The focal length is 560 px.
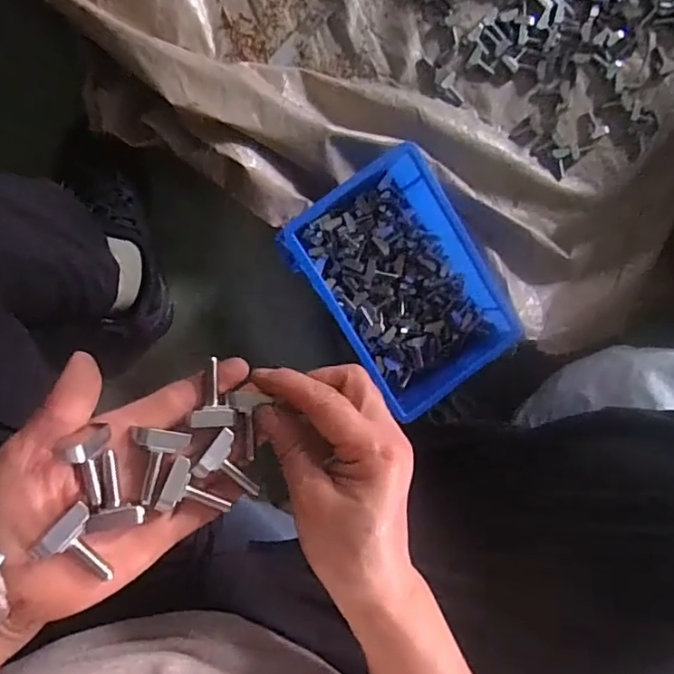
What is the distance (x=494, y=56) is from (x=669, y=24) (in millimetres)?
238

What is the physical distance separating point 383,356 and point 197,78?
0.350 meters

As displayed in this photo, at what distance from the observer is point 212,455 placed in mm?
272

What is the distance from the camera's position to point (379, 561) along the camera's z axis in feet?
0.856

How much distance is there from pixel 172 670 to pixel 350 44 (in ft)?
2.078

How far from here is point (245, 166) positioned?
572 millimetres

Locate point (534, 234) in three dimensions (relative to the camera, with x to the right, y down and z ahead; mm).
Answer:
(238, -124, 670)

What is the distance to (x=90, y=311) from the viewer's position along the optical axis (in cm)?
47.4

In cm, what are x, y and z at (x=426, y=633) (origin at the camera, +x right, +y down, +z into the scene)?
(4.3, 14.3, 26.8)

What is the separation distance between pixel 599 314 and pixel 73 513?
0.609 m

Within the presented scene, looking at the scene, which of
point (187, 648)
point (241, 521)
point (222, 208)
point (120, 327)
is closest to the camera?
point (187, 648)

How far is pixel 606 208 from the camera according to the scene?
2.243 feet

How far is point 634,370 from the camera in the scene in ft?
1.840

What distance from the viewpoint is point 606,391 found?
565 mm

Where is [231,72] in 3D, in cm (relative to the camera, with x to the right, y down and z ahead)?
(-10.4, -26.1, 54.9)

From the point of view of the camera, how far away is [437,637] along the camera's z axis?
27.4 cm

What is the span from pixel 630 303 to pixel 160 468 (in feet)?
2.006

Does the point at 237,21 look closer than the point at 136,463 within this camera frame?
No

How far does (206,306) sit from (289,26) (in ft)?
1.103

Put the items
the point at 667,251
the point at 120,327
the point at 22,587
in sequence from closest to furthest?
the point at 22,587 → the point at 120,327 → the point at 667,251

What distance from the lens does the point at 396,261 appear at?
63.2 cm

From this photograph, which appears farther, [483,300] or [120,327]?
[483,300]

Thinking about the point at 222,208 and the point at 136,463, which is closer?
the point at 136,463
